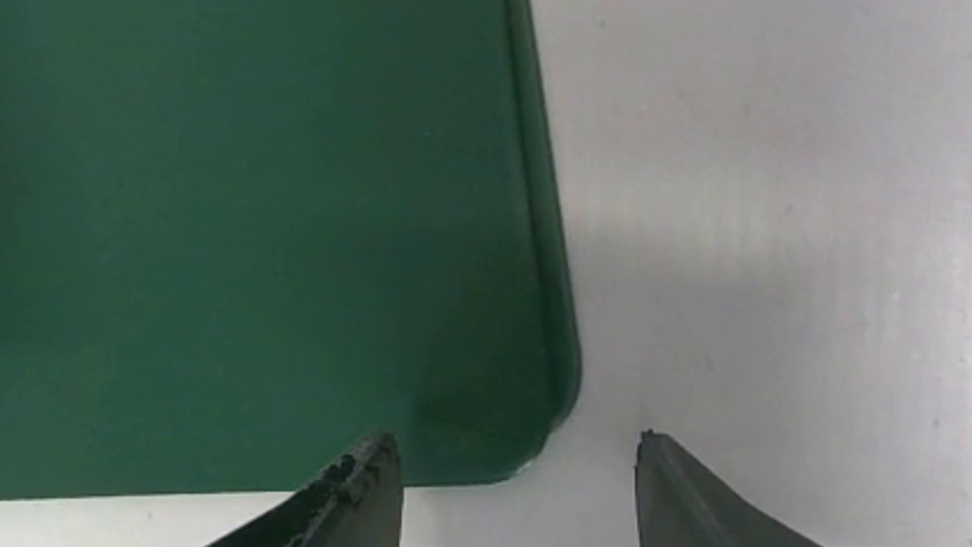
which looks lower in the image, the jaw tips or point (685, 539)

point (685, 539)

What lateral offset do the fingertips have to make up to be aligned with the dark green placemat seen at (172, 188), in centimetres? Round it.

left: 7

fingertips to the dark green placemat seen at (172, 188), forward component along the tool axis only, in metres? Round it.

0.05

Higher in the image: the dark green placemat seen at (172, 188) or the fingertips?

the dark green placemat seen at (172, 188)

